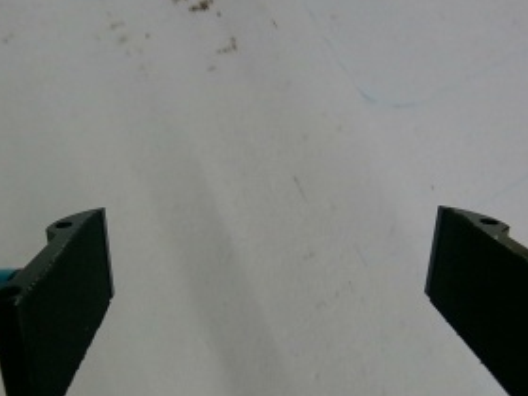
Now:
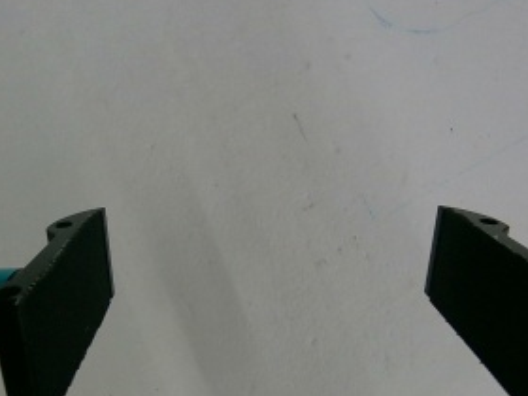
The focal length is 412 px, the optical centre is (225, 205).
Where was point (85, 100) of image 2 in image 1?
[121, 169]
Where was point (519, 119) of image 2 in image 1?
[493, 177]
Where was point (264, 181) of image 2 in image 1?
[270, 234]
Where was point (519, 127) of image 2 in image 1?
[493, 184]
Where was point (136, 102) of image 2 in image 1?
[163, 170]
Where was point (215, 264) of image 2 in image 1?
[229, 306]
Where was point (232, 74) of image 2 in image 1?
[242, 145]
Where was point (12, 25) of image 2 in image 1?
[65, 110]
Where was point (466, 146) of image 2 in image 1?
[447, 201]
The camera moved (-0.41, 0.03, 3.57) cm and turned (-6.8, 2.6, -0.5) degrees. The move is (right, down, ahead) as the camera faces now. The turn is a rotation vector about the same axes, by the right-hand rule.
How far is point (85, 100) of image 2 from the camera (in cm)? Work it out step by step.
Same point in image 1: (121, 169)
Lens distortion: small
Corrected for the turn = (121, 169) rotated by (6.8, -2.6, 0.5) degrees = (99, 117)
Parallax in y = 117 − 100 = 17 px
Pixels from centre = 117 − 205 = -88 px
Depth = (focal length × move down − pixels from centre × move ahead) ÷ parallax = (412 × 0.03 − (-88) × 3.57) ÷ 17 = (12.36 − (-314.16)) ÷ 17 = 326.52 ÷ 17 = 19.2 cm
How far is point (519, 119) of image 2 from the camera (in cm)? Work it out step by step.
Same point in image 1: (493, 177)
Lens distortion: small
Corrected for the turn = (493, 177) rotated by (6.8, -2.6, 0.5) degrees = (471, 131)
Parallax in x = 471 − 519 = -48 px
Pixels from centre = 471 − 225 = 246 px
Depth = (focal length × move right − pixels from centre × move ahead) ÷ parallax = (412 × (-0.41) − 246 × 3.57) ÷ (-48) = (-168.92 − 878.22) ÷ (-48) = -1047.14 ÷ (-48) = 21.8 cm
